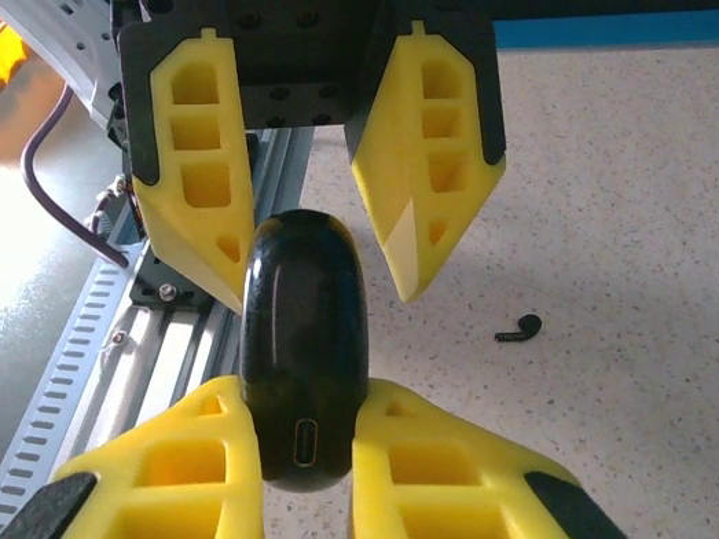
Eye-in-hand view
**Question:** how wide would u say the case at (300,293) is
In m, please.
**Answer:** 0.019 meters.

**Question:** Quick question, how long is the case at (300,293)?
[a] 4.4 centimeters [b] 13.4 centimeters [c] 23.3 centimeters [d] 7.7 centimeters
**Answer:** a

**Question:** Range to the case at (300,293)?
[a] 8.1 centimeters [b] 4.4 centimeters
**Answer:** a

